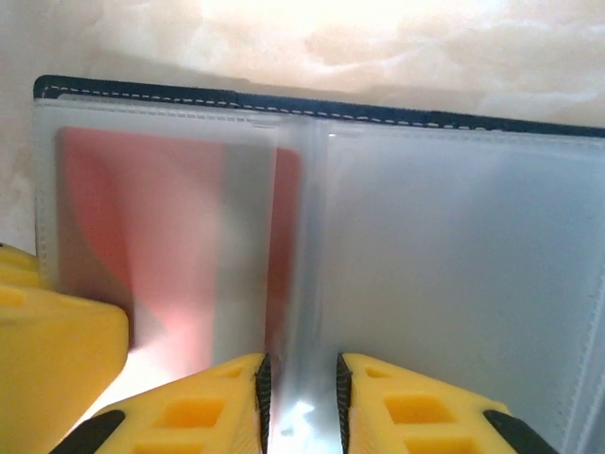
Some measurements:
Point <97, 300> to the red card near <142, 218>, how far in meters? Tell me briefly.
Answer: Around 0.028 m.
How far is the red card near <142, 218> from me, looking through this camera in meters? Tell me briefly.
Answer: 0.094 m from the camera.
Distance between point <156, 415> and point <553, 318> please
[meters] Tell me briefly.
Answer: About 0.081 m, straight-line.
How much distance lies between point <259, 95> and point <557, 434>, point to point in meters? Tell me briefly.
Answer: Somewhere around 0.103 m.
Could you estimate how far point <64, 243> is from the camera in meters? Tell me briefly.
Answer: Estimated at 0.102 m.
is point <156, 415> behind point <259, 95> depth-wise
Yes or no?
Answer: No
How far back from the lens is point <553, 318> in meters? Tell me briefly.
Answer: 0.078 m, roughly.
